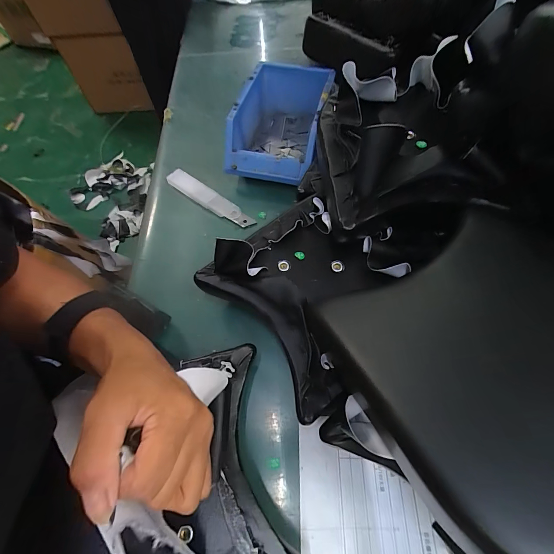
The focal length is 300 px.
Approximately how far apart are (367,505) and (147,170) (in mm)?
1529

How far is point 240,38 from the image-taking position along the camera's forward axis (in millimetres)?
617

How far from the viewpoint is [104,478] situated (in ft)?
0.490

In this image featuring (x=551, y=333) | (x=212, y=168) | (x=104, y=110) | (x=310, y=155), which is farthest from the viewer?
(x=104, y=110)

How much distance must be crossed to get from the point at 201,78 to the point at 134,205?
0.933 m

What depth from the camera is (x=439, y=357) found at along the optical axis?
21.4 centimetres

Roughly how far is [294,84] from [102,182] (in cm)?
128.6

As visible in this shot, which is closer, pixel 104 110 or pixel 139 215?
pixel 139 215

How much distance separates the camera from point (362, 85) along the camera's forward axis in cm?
30.1

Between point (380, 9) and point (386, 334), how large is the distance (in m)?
0.457

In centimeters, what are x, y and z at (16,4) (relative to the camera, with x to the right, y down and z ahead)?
(-150.3, -157.4, 173.6)

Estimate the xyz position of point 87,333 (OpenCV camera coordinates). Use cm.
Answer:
(-15.1, 4.5, 24.0)

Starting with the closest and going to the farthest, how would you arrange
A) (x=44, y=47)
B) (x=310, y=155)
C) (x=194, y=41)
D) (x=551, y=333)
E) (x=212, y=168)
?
1. (x=551, y=333)
2. (x=310, y=155)
3. (x=212, y=168)
4. (x=194, y=41)
5. (x=44, y=47)

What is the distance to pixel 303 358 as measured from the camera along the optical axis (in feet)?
0.869

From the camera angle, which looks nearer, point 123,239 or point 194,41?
point 194,41

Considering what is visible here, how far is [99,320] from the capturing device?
24.8 centimetres

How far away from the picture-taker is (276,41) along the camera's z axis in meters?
0.625

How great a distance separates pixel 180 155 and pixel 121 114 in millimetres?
1476

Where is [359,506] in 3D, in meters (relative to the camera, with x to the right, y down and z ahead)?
(0.069, 0.193, 0.254)

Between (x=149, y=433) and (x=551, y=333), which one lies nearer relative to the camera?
(x=149, y=433)

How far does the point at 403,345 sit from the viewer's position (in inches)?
8.64

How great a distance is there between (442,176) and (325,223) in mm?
112

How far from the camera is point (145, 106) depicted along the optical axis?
1.483 metres
